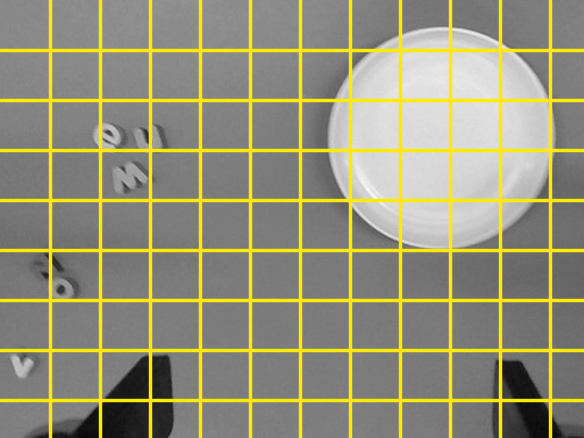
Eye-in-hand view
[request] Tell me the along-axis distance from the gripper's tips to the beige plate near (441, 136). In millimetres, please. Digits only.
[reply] 352
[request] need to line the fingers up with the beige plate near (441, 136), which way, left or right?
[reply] right
